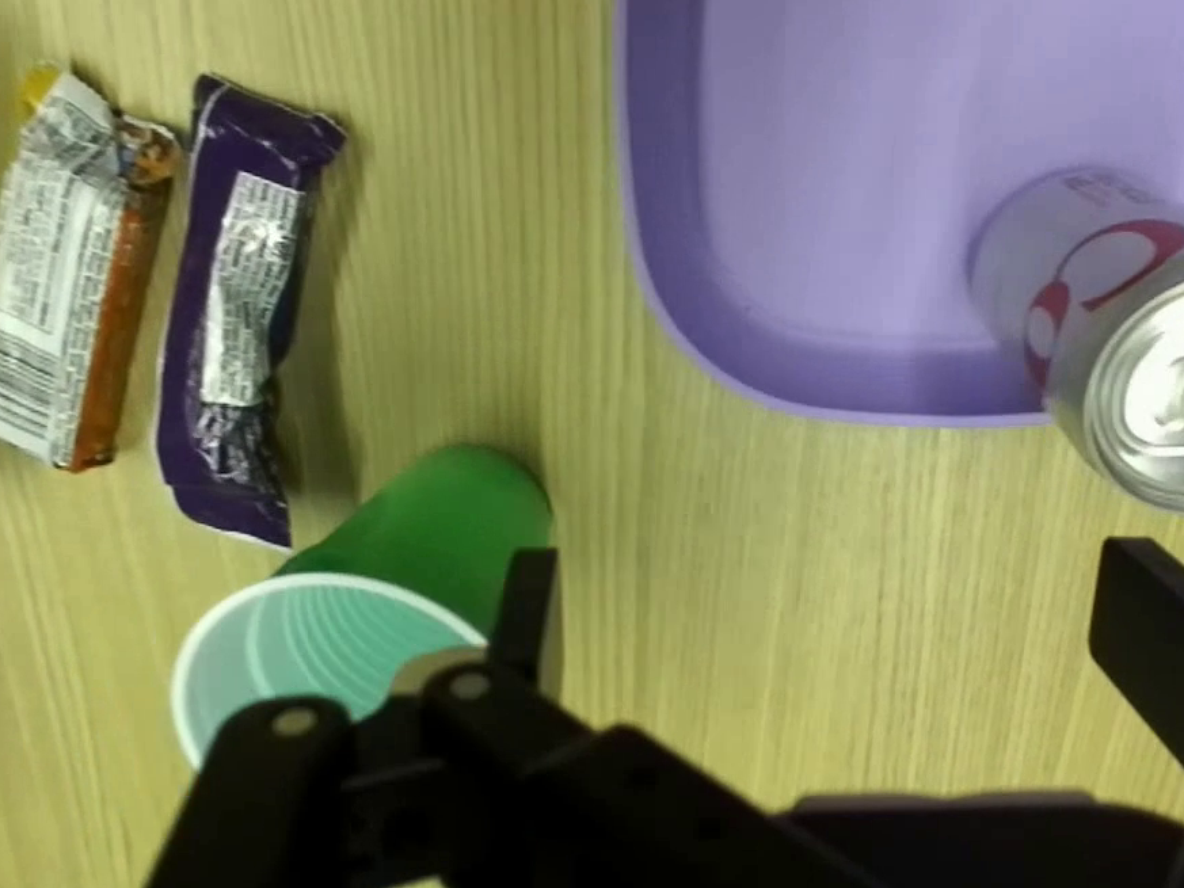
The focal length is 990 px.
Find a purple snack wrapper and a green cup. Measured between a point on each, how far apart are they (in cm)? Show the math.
Purple snack wrapper: pixel (269, 144), depth ≈ 29.3 cm
Green cup: pixel (419, 530), depth ≈ 26.1 cm
Difference in the image plane ≈ 12.3 cm
Depth difference = 29.3 − 26.1 = 3.2 cm
Straight-line distance = √(difference in the image plane² + depth difference²) = √(12.3² + 3.2²) = 12.7 cm
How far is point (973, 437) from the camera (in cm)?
32.1
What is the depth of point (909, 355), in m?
0.308
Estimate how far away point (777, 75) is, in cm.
28.1
